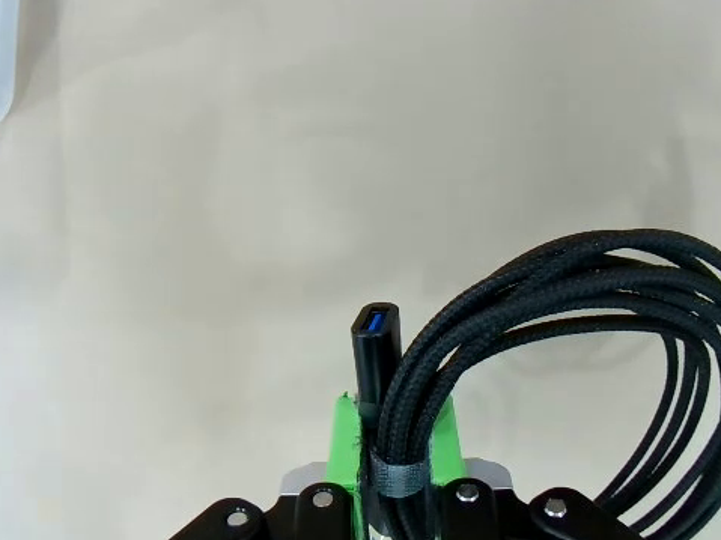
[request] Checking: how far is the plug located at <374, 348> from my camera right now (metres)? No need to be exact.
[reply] 0.13 m
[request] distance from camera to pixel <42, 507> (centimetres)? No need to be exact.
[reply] 32 cm
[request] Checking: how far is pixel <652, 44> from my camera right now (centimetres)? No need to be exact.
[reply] 21 cm
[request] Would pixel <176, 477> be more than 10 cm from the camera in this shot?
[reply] Yep
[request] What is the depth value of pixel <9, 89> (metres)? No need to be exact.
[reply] 0.25 m
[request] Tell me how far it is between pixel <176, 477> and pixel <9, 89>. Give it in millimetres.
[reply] 241 mm
